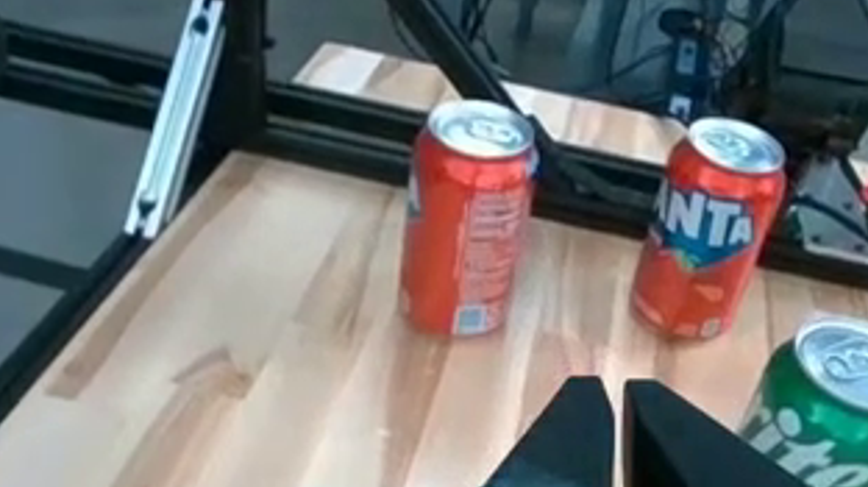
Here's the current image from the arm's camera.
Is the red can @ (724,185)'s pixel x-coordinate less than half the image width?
no
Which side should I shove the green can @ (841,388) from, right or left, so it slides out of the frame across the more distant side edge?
right
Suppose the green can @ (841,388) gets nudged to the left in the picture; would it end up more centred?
yes
